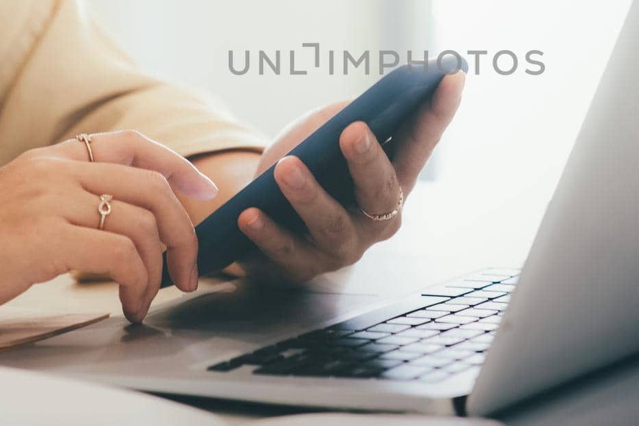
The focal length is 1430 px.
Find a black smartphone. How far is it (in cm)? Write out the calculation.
Location: (321, 161)
Endpoints: (162, 284), (453, 53)
Span in the image = √((453 - 162)² + (284 - 53)²) = 372 px
Actual span ≈ 14.5 cm
Distance from the camera = focal length · actual span / span in the image = 1430 · 14.5 / 372 = 55.7 cm
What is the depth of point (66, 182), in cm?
57.3
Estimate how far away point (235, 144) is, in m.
0.781
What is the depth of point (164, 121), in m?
0.811
